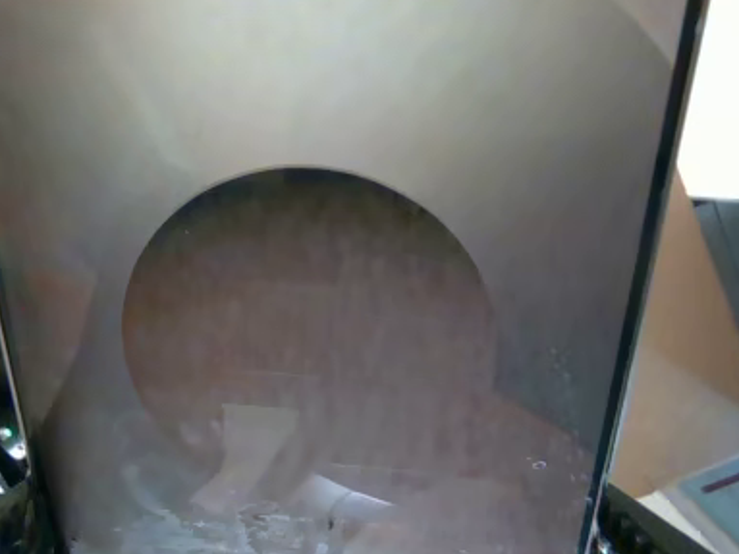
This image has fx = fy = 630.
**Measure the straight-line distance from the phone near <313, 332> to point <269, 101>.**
28 millimeters

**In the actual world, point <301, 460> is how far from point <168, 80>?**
50 millimeters

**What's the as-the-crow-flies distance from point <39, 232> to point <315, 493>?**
49 millimeters

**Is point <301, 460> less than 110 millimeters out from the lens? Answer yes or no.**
yes

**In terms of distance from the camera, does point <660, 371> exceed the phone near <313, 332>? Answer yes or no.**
yes

